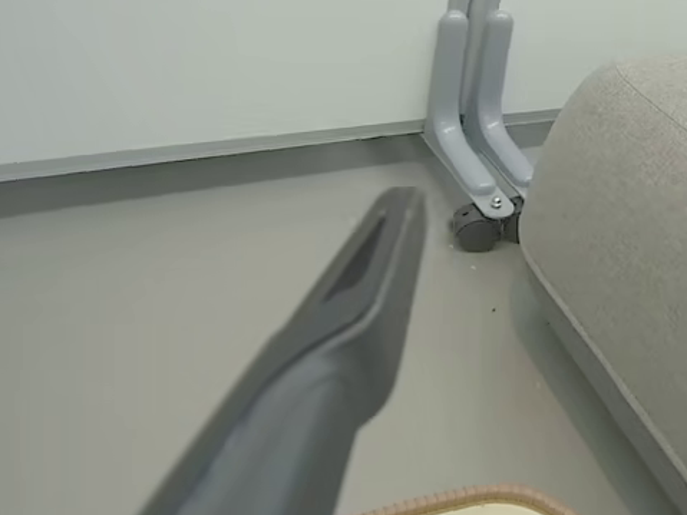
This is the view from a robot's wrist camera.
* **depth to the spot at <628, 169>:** 53.1 centimeters
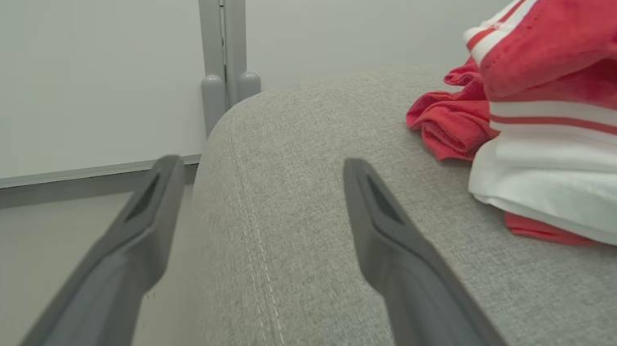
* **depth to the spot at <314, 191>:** 23.8 centimeters
